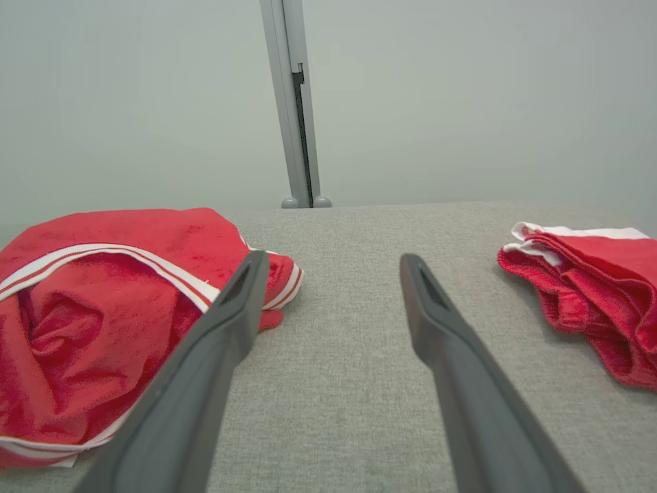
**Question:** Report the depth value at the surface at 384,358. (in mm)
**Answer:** 218

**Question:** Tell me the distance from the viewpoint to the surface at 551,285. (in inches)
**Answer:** 8.9

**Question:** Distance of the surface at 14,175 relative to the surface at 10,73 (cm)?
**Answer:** 24.3

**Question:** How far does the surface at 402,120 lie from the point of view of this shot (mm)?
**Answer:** 612

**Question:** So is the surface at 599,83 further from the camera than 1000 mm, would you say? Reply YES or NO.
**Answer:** NO

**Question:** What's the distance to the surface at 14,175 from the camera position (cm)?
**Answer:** 77.1

